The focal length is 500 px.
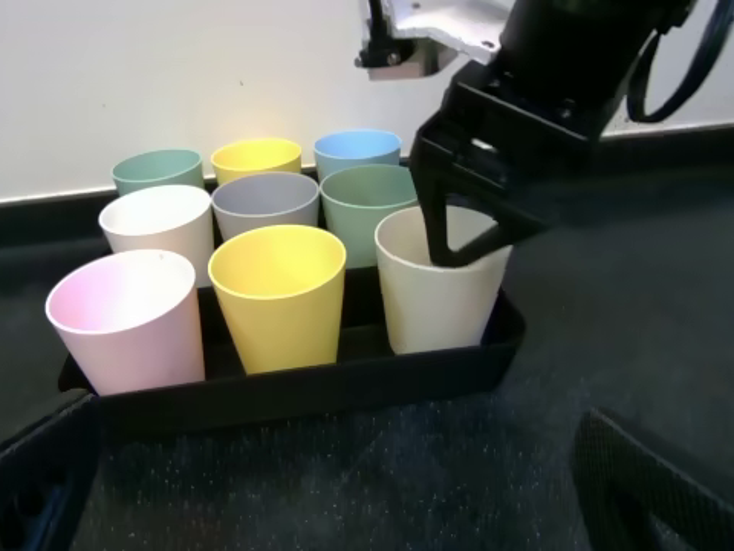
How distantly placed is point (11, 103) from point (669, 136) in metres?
0.660

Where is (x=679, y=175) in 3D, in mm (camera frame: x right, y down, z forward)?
(342, -110, 584)

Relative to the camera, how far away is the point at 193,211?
0.359 metres

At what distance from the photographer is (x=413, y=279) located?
0.885 ft

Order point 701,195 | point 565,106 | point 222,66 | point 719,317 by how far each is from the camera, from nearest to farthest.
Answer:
1. point 565,106
2. point 719,317
3. point 222,66
4. point 701,195

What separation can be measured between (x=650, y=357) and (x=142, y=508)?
12.39 inches

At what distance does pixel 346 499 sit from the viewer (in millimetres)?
245

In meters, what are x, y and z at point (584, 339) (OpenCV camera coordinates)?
(0.145, 0.043, 0.351)

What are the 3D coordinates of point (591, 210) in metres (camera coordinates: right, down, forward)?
(0.220, -0.065, 0.518)

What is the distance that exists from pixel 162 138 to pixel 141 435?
0.309 meters

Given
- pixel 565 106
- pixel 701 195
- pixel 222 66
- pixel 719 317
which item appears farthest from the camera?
pixel 701 195

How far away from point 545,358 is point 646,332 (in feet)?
0.256

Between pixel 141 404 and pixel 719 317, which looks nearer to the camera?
pixel 141 404

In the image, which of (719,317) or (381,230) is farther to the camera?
(719,317)

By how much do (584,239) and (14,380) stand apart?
473 millimetres

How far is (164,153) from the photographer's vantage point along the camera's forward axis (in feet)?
1.416

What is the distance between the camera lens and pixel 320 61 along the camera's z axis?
0.458 metres

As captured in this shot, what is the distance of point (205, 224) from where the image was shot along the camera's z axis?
1.103 feet

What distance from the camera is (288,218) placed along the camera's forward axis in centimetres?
32.7

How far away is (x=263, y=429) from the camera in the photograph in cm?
27.9

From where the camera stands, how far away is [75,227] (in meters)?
0.472

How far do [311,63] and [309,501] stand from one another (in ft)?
1.232

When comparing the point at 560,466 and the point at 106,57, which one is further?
the point at 106,57
